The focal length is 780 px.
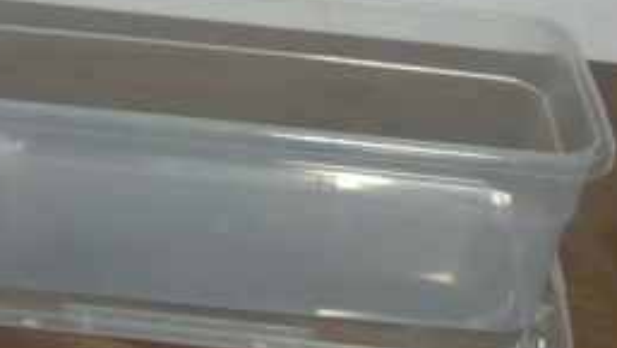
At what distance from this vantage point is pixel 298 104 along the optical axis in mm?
405

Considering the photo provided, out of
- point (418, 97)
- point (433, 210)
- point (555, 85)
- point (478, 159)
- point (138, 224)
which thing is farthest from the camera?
point (418, 97)

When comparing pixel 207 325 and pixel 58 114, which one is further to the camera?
pixel 207 325

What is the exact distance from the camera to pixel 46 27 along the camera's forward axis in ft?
1.316

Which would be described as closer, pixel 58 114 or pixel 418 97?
pixel 58 114

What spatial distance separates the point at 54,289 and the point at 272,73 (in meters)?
0.145

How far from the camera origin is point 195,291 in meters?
0.339

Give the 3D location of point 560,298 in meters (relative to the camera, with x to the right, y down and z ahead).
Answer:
(0.115, 0.057, 0.347)

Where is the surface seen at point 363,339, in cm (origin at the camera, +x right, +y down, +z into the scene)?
(2.4, 7.1, 33.4)

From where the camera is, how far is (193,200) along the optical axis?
308mm

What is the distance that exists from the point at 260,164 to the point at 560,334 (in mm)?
152

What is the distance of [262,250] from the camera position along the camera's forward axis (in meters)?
0.321

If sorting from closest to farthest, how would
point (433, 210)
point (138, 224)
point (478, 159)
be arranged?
point (478, 159), point (433, 210), point (138, 224)

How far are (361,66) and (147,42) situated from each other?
10.8 centimetres

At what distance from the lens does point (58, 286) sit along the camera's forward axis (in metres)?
0.346

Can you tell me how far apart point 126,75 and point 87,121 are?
0.128 meters

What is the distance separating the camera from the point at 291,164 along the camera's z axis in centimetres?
28.9

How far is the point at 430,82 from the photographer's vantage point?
0.382 m

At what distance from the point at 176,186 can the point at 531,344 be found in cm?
16.4

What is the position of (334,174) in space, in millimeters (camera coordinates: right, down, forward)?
(11, 0, 292)

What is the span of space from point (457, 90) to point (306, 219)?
0.394ft

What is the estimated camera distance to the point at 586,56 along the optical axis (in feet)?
1.964
